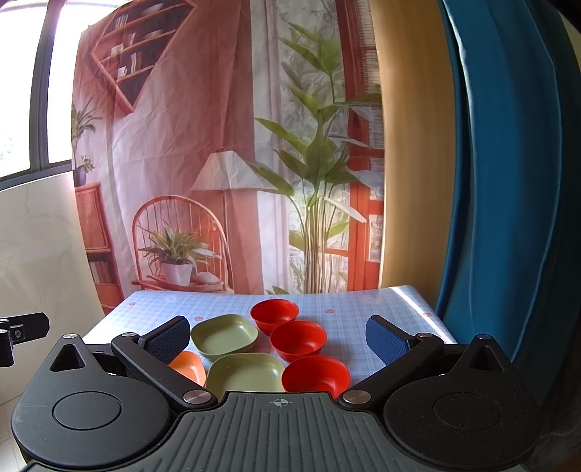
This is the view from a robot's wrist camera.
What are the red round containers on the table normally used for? Holding food or drink
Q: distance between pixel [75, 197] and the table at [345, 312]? 1224 millimeters
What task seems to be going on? The gripper seems to be sorting or stacking the colored dishes on the table.
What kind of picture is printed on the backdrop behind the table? It shows a room scene with a lamp, a red chair, shelves and leafy green plants.
